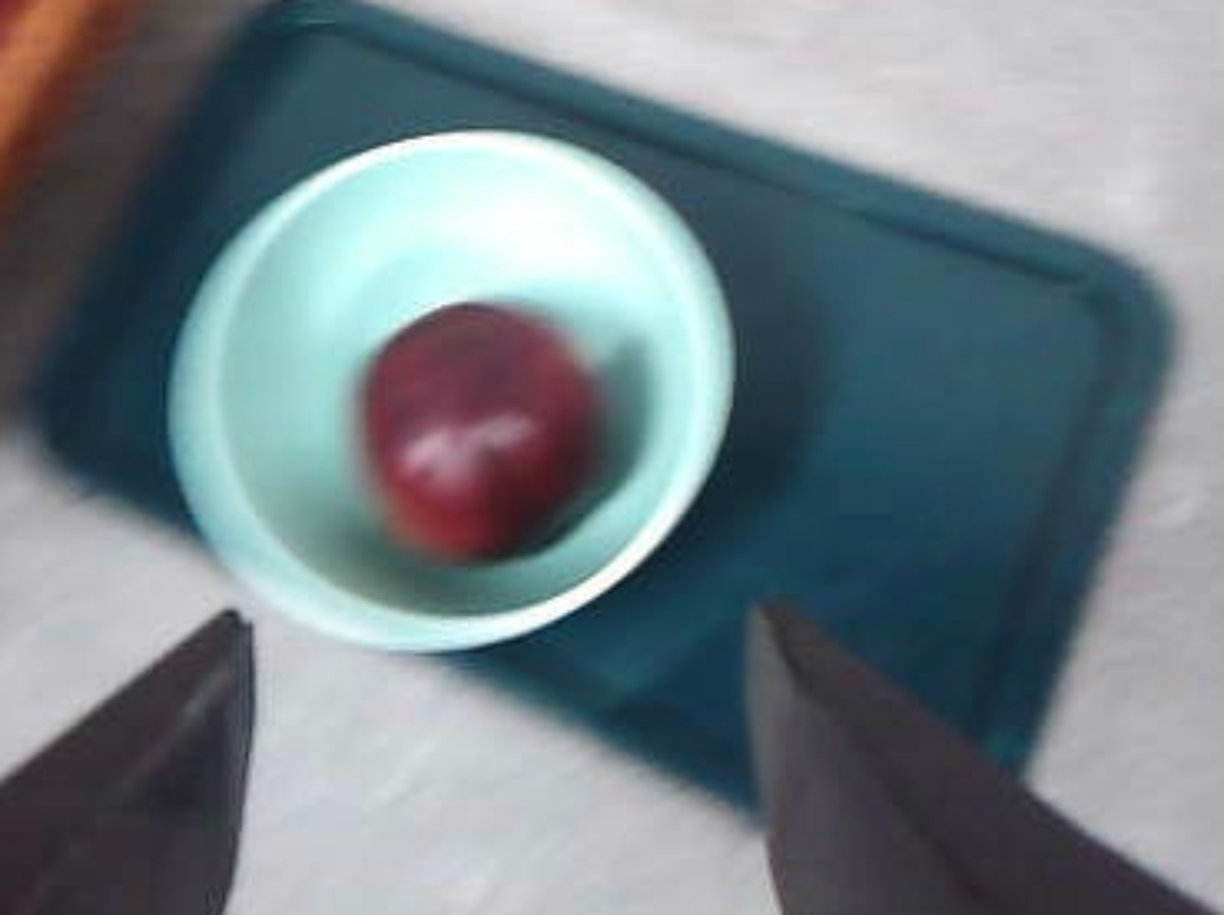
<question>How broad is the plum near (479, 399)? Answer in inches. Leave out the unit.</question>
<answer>2.1</answer>
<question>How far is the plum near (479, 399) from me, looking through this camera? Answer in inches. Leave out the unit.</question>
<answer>12.9</answer>
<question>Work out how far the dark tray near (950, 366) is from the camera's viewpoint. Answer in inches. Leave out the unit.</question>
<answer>14.5</answer>
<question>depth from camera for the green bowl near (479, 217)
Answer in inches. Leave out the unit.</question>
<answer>14.8</answer>
